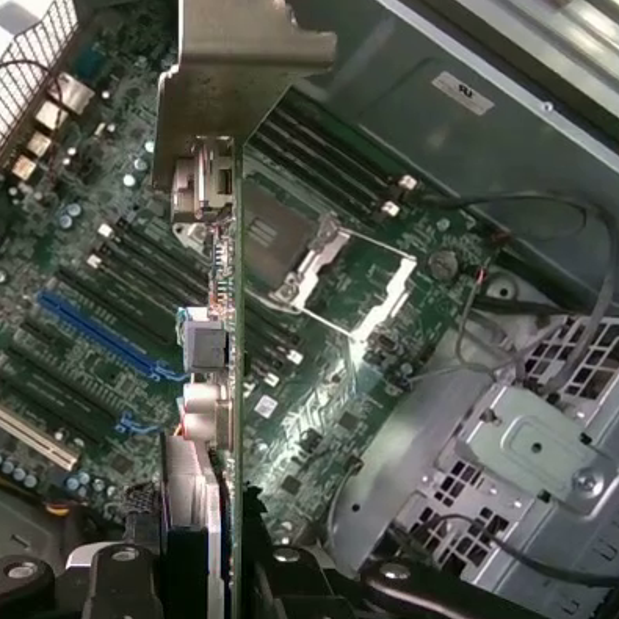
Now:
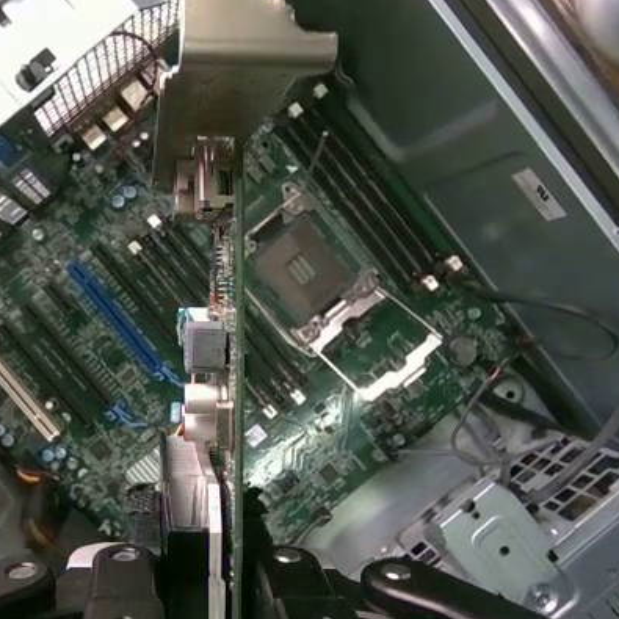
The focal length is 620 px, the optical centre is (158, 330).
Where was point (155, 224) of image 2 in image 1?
[108, 233]
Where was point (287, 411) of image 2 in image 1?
[288, 374]
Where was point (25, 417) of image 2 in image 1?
[40, 454]
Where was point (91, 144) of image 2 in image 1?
[24, 175]
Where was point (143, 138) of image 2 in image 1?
[71, 154]
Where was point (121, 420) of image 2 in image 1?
[132, 430]
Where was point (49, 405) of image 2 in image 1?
[59, 435]
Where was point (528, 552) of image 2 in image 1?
[561, 442]
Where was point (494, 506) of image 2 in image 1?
[513, 408]
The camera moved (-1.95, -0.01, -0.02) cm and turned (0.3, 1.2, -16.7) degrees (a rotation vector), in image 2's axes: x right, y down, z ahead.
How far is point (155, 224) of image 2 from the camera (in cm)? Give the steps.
Match in image 1: (108, 233)
Lens distortion: small
With the camera's turn undone = (108, 233) rotated by (-0.3, -1.2, 16.7) degrees = (125, 224)
Shift in x = 125 − 155 = -30 px
Pixels from centre = 125 − 158 = -33 px
Depth = (focal length × move right − pixels from centre × move ahead) ÷ shift = (620 × (-1.95) − (-33) × (-0.02)) ÷ (-30) = (-1209 − 0.66) ÷ (-30) = -1209.66 ÷ (-30) = 40.3 cm
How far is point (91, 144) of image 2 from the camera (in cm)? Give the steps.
Match in image 1: (24, 175)
Lens distortion: small
With the camera's turn undone = (24, 175) rotated by (-0.3, -1.2, 16.7) degrees = (61, 144)
Shift in x = 61 − 91 = -30 px
Pixels from centre = 61 − 158 = -97 px
Depth = (focal length × move right − pixels from centre × move ahead) ÷ shift = (620 × (-1.95) − (-97) × (-0.02)) ÷ (-30) = (-1209 − 1.94) ÷ (-30) = -1210.94 ÷ (-30) = 40.4 cm
